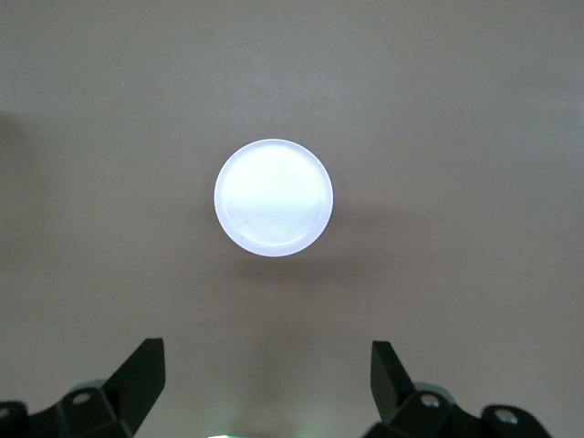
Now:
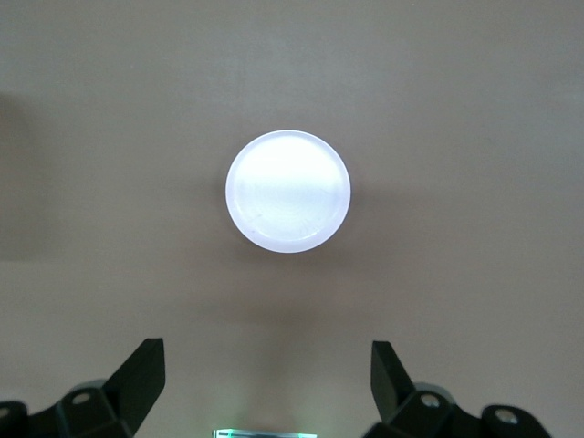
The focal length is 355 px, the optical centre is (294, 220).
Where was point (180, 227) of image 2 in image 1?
[171, 235]
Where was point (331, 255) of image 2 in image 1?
[318, 258]
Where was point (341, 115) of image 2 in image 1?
[322, 124]
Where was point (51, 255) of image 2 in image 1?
[48, 267]
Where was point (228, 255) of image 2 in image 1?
[219, 261]
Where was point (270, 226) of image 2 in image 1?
[258, 232]
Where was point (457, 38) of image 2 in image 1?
[427, 49]
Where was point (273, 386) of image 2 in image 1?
[266, 390]
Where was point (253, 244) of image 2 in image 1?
[242, 249]
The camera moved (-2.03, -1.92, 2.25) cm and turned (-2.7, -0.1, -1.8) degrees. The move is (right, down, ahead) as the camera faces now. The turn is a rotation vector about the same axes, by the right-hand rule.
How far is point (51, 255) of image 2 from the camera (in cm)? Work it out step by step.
Same point in image 1: (48, 267)
Lens distortion: small
With the camera's turn undone = (48, 267) rotated by (2.7, 0.1, 1.8) degrees = (49, 242)
Shift in y = 242 - 255 = -13 px
Pixels from centre = 242 - 220 = 22 px
Depth = (focal length * move down - pixels from centre * move ahead) / shift = (355 * (-1.92) - 22 * 2.25) / (-13) = (-681.6 - 49.5) / (-13) = -731.1 / (-13) = 56.2 cm
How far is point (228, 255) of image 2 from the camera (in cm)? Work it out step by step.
Same point in image 1: (219, 261)
Lens distortion: small
With the camera's turn undone = (219, 261) rotated by (2.7, 0.1, 1.8) degrees = (219, 242)
Shift in y = 242 - 255 = -13 px
Pixels from centre = 242 - 220 = 22 px
Depth = (focal length * move down - pixels from centre * move ahead) / shift = (355 * (-1.92) - 22 * 2.25) / (-13) = (-681.6 - 49.5) / (-13) = -731.1 / (-13) = 56.2 cm
